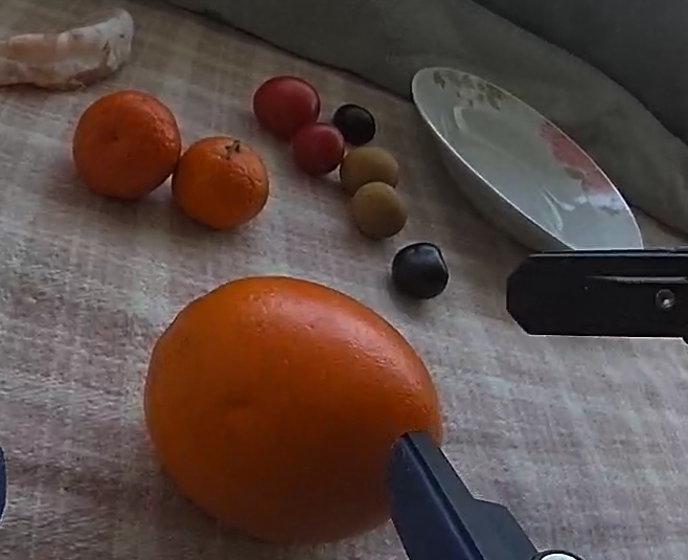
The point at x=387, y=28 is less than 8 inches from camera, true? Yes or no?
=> No.
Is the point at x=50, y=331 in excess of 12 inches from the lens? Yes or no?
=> No.
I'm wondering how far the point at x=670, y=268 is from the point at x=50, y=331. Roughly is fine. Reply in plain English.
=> Straight-line distance, the point at x=50, y=331 to the point at x=670, y=268: 7 inches.
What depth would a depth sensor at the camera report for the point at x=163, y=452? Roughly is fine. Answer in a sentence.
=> Looking through the camera, the point at x=163, y=452 is about 6 inches away.
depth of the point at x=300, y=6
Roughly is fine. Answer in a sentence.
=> The camera sees the point at x=300, y=6 at a depth of 15 inches.
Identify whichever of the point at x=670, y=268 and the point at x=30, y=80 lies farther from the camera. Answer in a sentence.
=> Comparing the point at x=670, y=268 with the point at x=30, y=80, the object at greater depth is the point at x=30, y=80.
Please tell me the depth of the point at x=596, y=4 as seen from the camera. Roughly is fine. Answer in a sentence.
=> In this image, the depth of the point at x=596, y=4 is roughly 18 inches.
